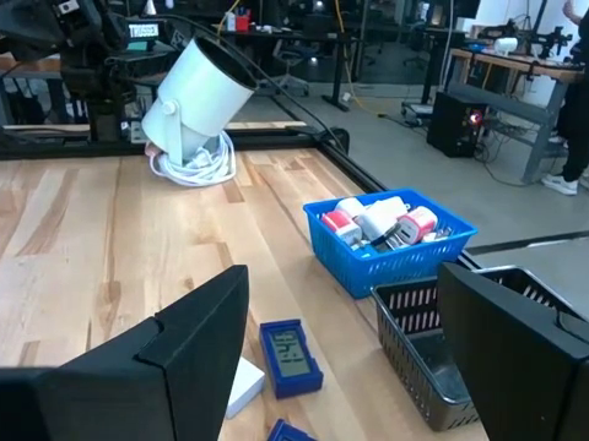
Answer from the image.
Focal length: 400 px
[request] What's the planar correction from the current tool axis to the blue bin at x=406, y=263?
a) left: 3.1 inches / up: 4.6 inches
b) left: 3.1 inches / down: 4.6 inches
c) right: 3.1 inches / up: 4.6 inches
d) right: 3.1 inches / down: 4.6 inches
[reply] d
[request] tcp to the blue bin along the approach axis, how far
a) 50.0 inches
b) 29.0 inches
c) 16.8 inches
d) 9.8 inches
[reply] d
